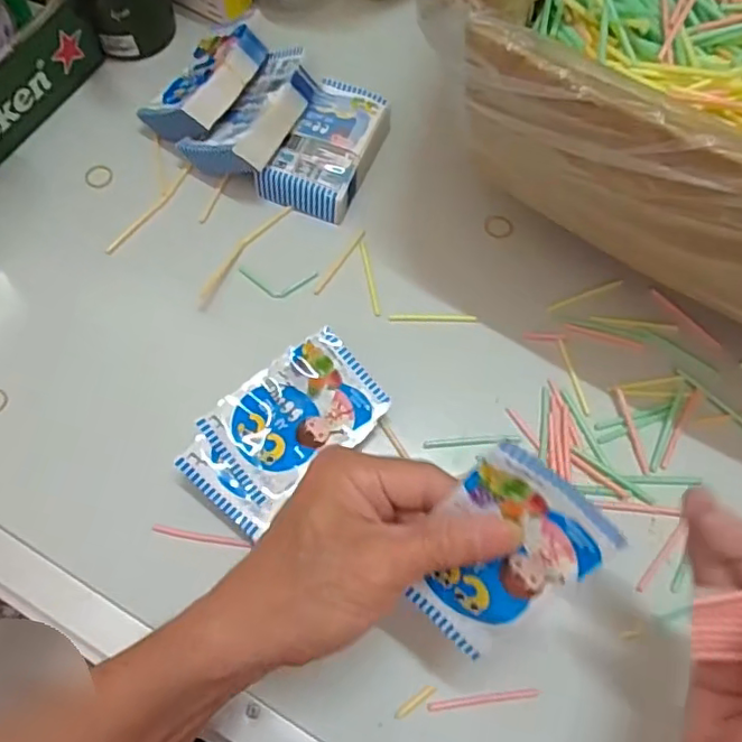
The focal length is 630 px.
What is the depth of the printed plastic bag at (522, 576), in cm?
28.3
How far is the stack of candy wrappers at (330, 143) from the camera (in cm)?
48.3
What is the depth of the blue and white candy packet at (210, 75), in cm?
48.2
